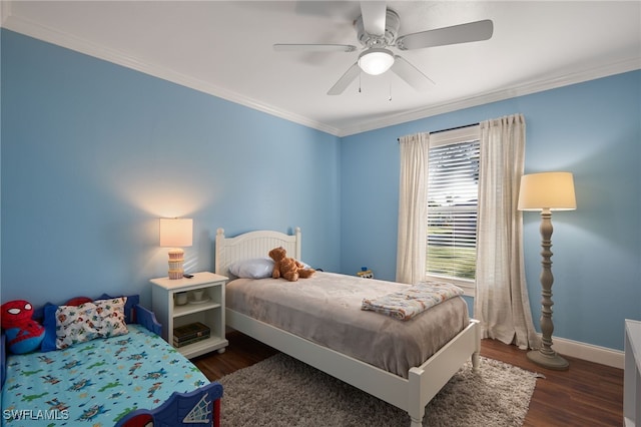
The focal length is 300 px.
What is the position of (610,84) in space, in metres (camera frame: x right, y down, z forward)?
(2.61, -1.16, 2.68)

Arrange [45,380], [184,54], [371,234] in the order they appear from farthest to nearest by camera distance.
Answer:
[371,234], [184,54], [45,380]

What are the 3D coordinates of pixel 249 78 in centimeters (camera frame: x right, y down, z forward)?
(-72, -137, 303)

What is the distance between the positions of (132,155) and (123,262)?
0.95 metres

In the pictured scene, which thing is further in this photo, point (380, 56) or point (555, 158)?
point (555, 158)

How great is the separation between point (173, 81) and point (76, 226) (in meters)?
1.60

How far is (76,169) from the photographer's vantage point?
2393mm

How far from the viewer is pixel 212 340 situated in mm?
2830

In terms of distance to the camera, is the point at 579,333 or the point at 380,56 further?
the point at 579,333

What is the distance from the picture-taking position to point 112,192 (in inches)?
101

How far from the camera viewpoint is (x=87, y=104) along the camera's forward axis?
2.46 metres

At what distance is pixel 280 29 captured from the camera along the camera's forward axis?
222 centimetres

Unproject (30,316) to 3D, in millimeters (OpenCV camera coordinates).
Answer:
(-1991, 705, 2043)

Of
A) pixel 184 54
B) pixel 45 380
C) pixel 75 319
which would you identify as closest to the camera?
pixel 45 380

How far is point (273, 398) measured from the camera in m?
2.12

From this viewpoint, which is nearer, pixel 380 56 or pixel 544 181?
pixel 380 56

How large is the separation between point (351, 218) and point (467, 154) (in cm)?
187

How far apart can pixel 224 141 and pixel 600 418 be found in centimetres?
389

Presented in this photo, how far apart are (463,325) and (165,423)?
207cm

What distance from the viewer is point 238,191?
138 inches

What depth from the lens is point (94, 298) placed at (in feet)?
8.13

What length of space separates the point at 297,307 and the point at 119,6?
2.48 meters

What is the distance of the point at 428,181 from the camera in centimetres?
383
